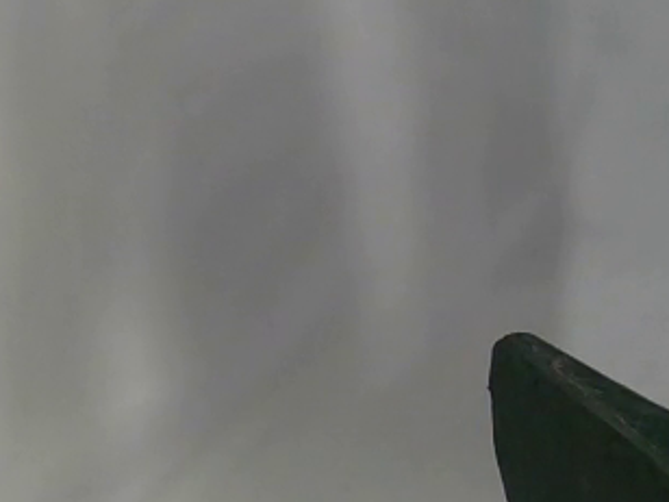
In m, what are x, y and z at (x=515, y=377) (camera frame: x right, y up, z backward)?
(0.026, -0.018, -0.138)

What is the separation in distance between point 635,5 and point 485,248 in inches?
1.90

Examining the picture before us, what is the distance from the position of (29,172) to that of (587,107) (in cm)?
10.3

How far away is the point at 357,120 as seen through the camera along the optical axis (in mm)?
170

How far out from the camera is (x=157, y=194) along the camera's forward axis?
175mm

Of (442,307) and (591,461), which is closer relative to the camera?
(591,461)

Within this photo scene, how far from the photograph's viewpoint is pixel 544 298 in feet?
0.569

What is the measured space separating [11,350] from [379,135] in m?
0.084

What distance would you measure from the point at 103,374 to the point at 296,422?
0.039m

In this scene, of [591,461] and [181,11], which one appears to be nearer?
[591,461]

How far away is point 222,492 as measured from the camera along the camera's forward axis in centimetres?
18.5

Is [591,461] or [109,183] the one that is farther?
[109,183]

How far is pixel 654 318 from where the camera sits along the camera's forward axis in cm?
17.3

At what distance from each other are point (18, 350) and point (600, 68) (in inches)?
4.77

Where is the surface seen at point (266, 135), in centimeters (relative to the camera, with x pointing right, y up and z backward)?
(-1.3, 2.1, -17.2)

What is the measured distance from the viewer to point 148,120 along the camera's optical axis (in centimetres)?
17.3

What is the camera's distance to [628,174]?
6.63 inches

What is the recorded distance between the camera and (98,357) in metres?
0.182

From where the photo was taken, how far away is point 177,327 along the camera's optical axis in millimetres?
179

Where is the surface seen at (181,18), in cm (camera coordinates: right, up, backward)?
(-2.8, 4.2, -16.9)
